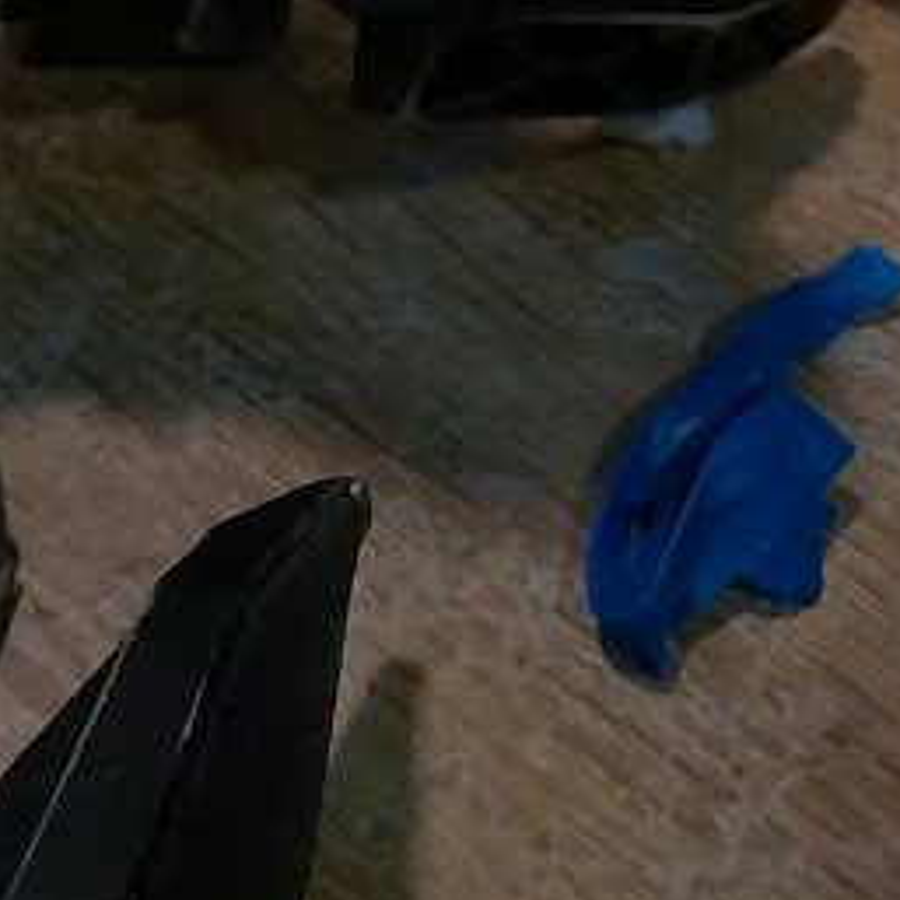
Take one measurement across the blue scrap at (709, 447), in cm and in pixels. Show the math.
Actual span ≈ 2.4 cm
Edges: (631, 424), (835, 485)
Span in the image = √((835 - 631)² + (485 - 424)²) = 213 px
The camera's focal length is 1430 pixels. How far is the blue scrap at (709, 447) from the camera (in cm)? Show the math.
Depth = focal length × actual span / span in the image = 1430 × 2.4 / 213 = 16.1 cm
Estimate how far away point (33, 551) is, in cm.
14.6
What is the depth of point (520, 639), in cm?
14.5
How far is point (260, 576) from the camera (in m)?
0.088
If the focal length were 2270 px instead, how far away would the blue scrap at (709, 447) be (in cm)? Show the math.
Depth = focal length × actual span / span in the image = 2270 × 2.4 / 213 = 25.6 cm
